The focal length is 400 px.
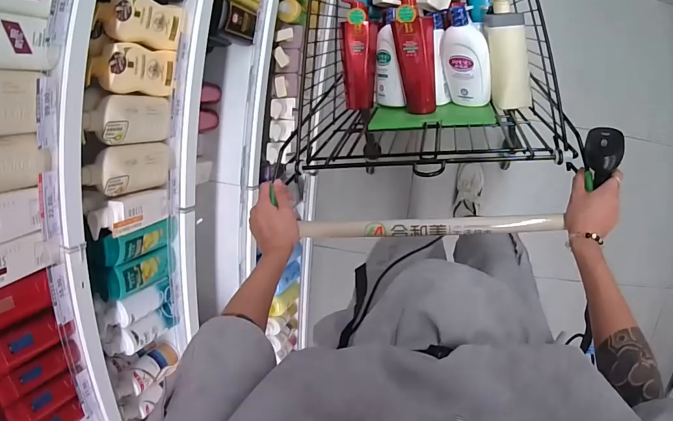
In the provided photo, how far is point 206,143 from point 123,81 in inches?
21.01

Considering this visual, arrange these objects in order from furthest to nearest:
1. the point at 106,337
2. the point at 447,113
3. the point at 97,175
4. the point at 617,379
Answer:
1. the point at 447,113
2. the point at 106,337
3. the point at 97,175
4. the point at 617,379

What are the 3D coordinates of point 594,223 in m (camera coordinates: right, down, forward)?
(0.356, 0.024, 0.476)

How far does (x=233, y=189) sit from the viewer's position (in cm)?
110.8

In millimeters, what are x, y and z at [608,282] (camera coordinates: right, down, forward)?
(347, 100, 427)

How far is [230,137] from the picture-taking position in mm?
1093

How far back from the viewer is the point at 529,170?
137.2 cm

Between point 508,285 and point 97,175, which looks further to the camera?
point 97,175

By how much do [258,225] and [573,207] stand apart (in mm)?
477

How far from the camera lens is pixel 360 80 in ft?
2.852

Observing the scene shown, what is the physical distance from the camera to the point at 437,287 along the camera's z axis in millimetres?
510

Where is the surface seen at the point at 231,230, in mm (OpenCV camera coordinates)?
(-302, 58, 1128)

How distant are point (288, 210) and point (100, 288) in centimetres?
41.0

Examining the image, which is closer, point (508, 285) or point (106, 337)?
point (508, 285)

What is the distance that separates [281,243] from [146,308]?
38.3cm

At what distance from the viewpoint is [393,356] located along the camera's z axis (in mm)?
400

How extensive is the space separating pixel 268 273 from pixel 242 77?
2.244 ft

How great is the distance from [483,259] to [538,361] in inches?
12.87

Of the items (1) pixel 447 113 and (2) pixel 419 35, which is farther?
(1) pixel 447 113

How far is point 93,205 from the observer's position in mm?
651

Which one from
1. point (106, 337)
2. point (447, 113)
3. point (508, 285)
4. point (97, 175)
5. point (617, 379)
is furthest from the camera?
point (447, 113)

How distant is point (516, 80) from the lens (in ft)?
2.383

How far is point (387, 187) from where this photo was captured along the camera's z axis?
61.01 inches
